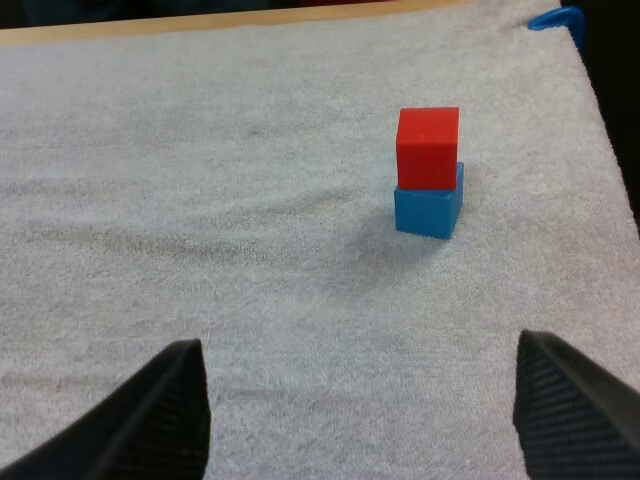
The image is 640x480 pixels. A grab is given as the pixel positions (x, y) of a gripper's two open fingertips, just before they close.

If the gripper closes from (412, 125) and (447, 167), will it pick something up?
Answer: No

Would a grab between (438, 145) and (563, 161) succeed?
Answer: No

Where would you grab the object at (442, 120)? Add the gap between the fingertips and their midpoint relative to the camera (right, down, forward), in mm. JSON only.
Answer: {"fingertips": [[382, 163], [472, 167]], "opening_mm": 61, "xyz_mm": [68, -58, 420]}

